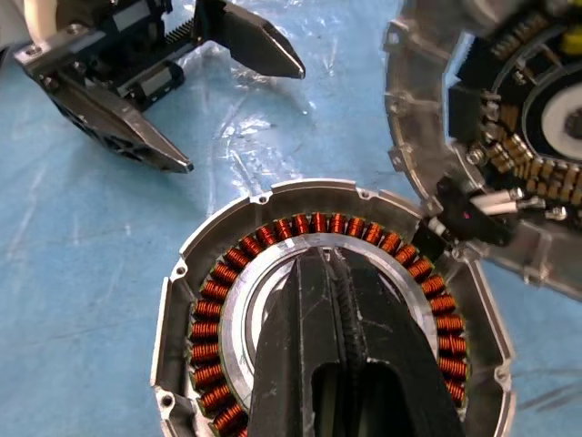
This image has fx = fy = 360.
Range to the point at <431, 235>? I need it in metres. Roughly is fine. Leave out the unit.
0.12
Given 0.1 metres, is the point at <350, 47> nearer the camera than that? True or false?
false
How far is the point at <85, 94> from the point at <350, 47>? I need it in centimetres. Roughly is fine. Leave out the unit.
15
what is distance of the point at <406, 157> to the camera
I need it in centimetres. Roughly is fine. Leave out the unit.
12
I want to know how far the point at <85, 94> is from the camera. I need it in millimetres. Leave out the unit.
158
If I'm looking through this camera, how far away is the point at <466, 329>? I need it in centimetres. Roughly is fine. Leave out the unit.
11
